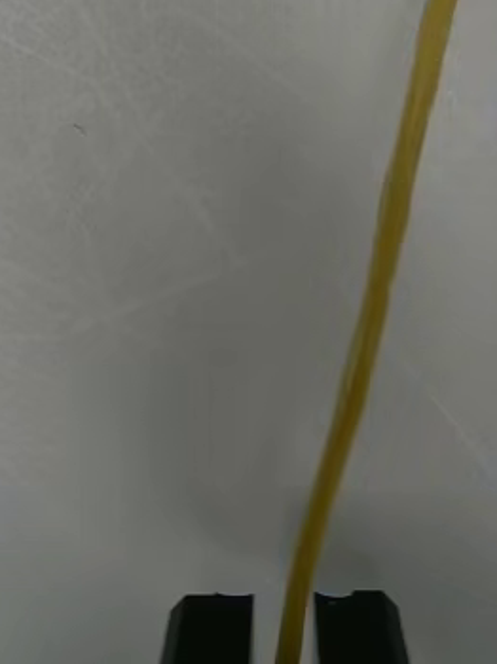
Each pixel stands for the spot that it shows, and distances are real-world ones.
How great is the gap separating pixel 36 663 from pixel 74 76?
11.2 centimetres

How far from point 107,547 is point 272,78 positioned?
85 mm

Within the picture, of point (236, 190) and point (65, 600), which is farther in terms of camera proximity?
point (65, 600)

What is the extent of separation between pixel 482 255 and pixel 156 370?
2.04 inches

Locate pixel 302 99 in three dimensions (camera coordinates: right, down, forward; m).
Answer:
(0.007, -0.031, 0.096)

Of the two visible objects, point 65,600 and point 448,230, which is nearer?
point 448,230

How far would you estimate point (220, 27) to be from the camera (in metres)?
0.094

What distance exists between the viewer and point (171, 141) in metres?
0.102

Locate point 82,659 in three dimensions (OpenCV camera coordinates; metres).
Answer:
(-0.031, 0.061, 0.148)

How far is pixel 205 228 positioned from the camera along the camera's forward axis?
106mm

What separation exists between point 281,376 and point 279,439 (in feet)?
0.036

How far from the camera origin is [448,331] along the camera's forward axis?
0.105m

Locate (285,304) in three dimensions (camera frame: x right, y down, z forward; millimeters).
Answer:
(5, -4, 109)

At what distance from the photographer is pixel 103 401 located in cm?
12.2

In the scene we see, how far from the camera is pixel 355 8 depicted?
90 millimetres

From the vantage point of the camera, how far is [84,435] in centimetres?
12.6

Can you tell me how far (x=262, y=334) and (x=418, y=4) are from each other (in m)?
0.051

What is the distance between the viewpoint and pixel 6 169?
109 millimetres

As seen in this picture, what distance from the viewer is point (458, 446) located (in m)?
0.113

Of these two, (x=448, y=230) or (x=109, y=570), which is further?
(x=109, y=570)
